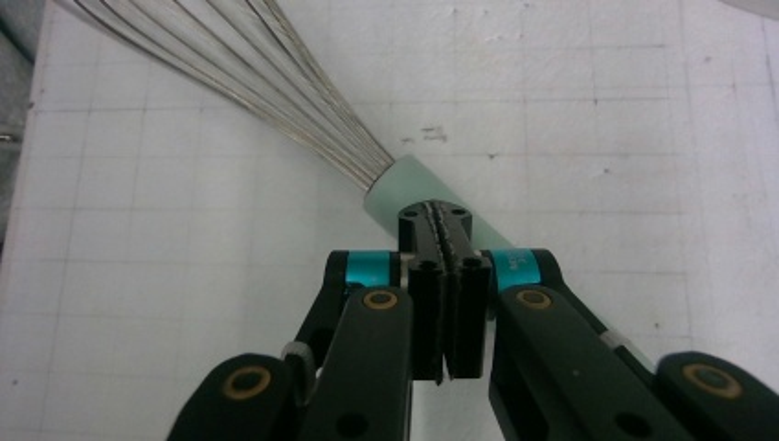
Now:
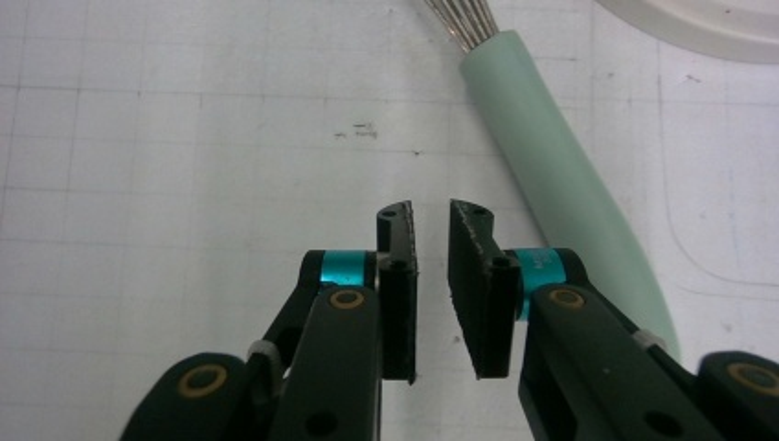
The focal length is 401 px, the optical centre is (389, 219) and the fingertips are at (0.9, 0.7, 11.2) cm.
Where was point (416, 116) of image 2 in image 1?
[488, 117]
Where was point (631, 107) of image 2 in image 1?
[736, 93]
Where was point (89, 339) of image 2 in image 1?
[150, 363]
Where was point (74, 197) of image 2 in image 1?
[138, 215]
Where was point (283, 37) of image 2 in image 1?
[345, 45]
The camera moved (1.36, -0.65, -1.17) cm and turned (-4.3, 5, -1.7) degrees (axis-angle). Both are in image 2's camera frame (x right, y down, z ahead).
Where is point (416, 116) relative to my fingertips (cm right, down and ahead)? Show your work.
Match in image 1: (488, 117)
Lens distortion: small
With the camera's turn undone = (488, 117) rotated by (4.3, -5, 1.7) degrees = (457, 89)
Parallax in x = 457 - 416 = 41 px
Pixels from centre = 457 - 389 = 68 px
Depth = (focal length * move right - pixels from centre * move ahead) / parallax = (401 * 1.36 - 68 * (-1.17)) / 41 = (545.36 - (-79.56)) / 41 = 624.92 / 41 = 15.2 cm
Right of the camera = (x - centre x) * depth / focal length = (416 - 389) * 15.2 / 401 = 1.0 cm
Down from the camera = (y - centre y) * depth / focal length = (116 - 219) * 15.2 / 401 = -3.9 cm
From the fingertips = (right, down, depth) - fingertips = (1.0, -3.9, 15.2) - (0.9, 0.7, 11.2) = (0.1, -4.6, 4.0) cm
Would closing now pinch that exact spot? no
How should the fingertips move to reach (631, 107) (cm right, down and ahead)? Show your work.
Match in image 1: (736, 93)
Lens distortion: small
With the camera's turn undone = (736, 93) rotated by (4.3, -5, 1.7) degrees = (690, 79)
Parallax in x = 690 - 631 = 59 px
Pixels from centre = 690 - 389 = 301 px
Depth = (focal length * move right - pixels from centre * move ahead) / parallax = (401 * 1.36 - 301 * (-1.17)) / 59 = (545.36 - (-352.17)) / 59 = 897.53 / 59 = 15.2 cm
Right of the camera = (x - centre x) * depth / focal length = (631 - 389) * 15.2 / 401 = 9.2 cm
Down from the camera = (y - centre y) * depth / focal length = (107 - 219) * 15.2 / 401 = -4.2 cm
From the fingertips = (right, down, depth) - fingertips = (9.2, -4.2, 15.2) - (0.9, 0.7, 11.2) = (8.3, -4.9, 4.0) cm
Would closing now pinch that exact spot? no
